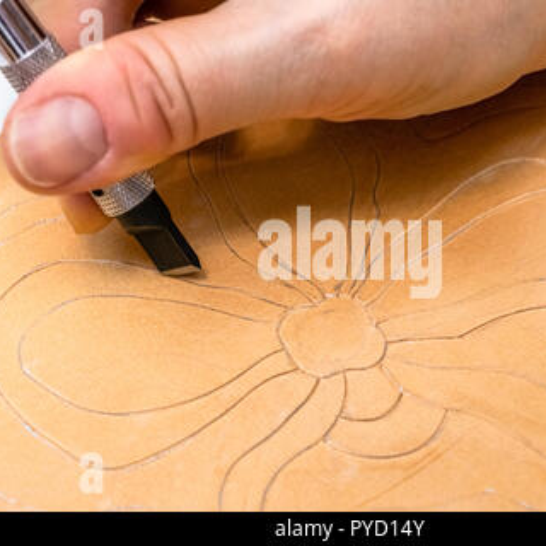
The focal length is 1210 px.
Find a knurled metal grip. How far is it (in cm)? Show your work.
Pixel: (103, 197)
Opposite edges: (26, 55), (133, 207)
Apparent size = sqrt((133 - 26)^2 + (207 - 55)^2) = 186 px
Real size: about 3.3 cm
Depth = focal length * real size / apparent size = 1210 * 3.3 / 186 = 21.5 cm
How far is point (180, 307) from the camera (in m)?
0.217
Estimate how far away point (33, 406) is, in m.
0.205
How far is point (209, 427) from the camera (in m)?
0.203
